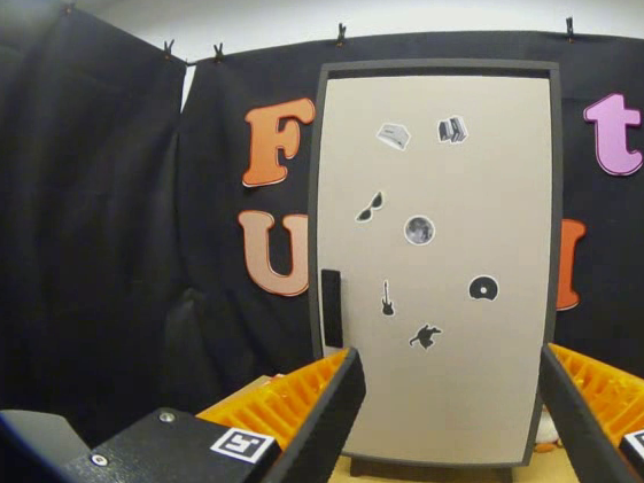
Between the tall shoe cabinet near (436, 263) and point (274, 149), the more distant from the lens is point (274, 149).
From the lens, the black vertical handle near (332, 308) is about 57 cm away.
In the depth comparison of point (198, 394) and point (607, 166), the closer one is point (607, 166).
